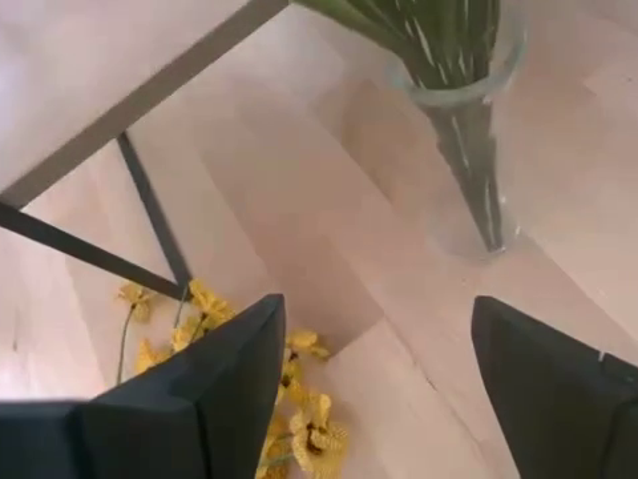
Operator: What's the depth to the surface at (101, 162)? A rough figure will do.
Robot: around 39 centimetres
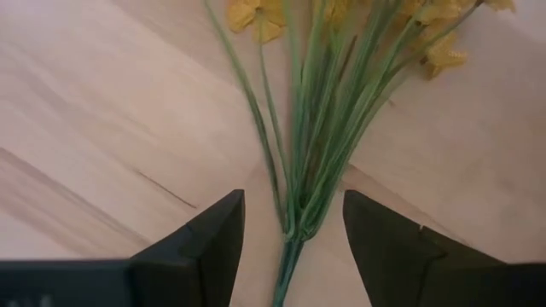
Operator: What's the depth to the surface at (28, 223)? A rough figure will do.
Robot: around 13 centimetres
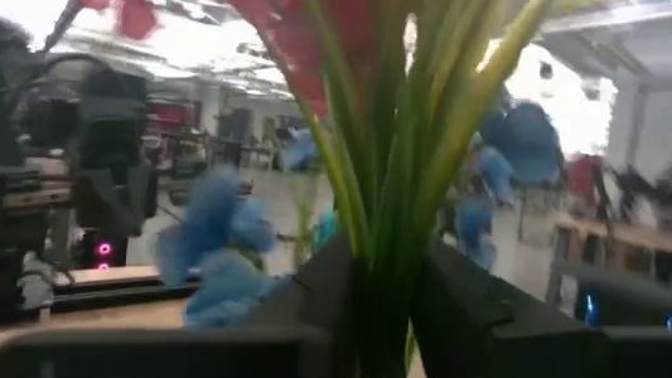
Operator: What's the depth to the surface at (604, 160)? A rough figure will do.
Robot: around 312 centimetres
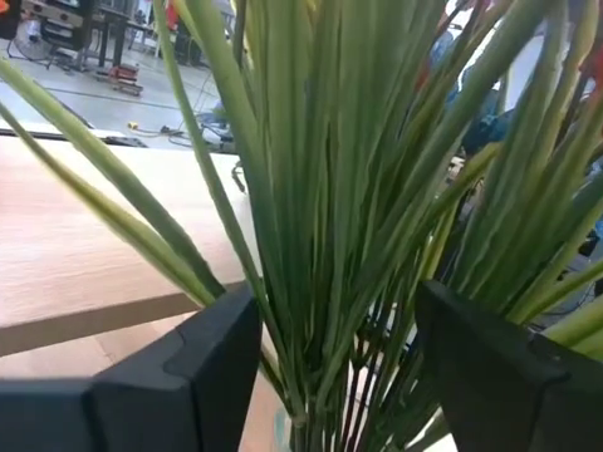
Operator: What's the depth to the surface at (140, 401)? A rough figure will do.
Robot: around 4 centimetres
